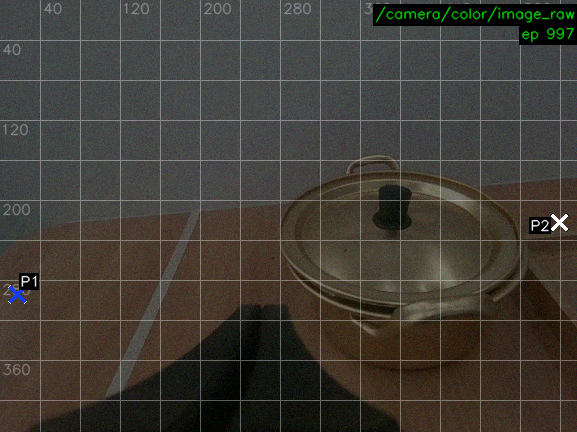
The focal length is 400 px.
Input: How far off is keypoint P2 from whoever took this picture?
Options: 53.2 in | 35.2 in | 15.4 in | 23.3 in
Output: 15.4 in
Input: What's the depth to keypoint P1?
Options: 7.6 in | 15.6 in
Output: 15.6 in
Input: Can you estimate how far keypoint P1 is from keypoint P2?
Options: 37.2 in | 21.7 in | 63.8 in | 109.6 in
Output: 21.7 in
